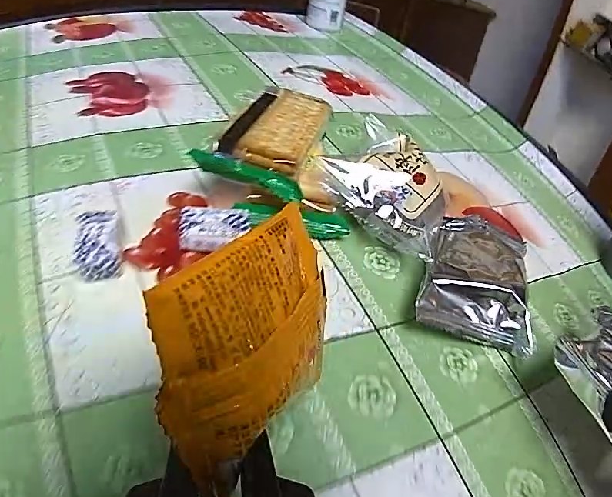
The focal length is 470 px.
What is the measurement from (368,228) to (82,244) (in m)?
0.142

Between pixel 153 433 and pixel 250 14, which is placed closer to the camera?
pixel 153 433

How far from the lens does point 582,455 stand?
189mm

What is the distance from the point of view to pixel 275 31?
528mm

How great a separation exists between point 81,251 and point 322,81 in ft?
0.958

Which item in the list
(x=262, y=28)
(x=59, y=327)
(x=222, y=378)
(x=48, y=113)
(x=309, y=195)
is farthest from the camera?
(x=262, y=28)

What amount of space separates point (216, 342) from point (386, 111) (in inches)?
14.09

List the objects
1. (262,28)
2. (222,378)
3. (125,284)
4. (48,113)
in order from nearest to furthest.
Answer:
(222,378)
(125,284)
(48,113)
(262,28)

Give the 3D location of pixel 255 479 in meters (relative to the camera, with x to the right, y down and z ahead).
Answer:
(-0.009, 0.048, 0.091)

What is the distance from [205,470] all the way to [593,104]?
1.480 metres

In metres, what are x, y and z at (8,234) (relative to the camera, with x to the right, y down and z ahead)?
(-0.149, -0.012, 0.207)

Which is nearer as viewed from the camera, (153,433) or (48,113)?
(153,433)

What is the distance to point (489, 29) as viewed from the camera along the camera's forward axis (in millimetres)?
1518

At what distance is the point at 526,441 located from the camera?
0.617 ft

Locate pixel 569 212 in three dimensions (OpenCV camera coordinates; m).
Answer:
(0.229, -0.038, 0.366)

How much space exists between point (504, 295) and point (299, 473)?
136mm

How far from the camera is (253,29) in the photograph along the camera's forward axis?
0.518 meters

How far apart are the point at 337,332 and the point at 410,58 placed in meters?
0.426

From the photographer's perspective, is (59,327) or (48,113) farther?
(48,113)

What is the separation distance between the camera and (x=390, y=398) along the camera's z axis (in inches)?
7.43

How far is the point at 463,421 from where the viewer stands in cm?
18.9

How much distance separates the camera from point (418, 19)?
1333mm

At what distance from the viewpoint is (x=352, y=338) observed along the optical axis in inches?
8.18
